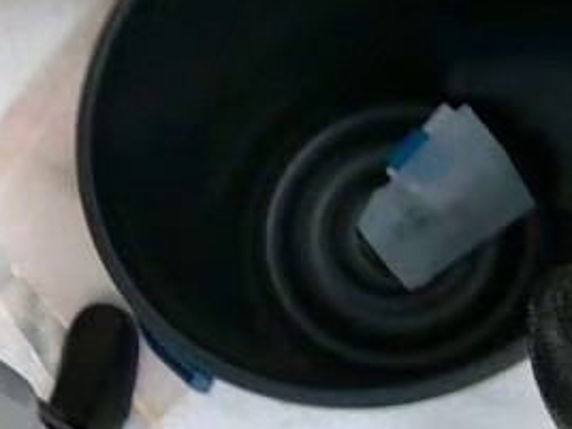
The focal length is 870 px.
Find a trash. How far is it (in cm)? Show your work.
Location: (457, 191)
Edges: (368, 242), (499, 147)
Apparent size = √((499 - 368)² + (242 - 147)²) = 162 px
Physical size ≈ 11.6 cm
Depth = focal length · physical size / apparent size = 870 · 11.6 / 162 = 62.3 cm
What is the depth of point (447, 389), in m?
0.384
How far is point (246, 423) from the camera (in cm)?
69.3
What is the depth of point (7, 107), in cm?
80.8
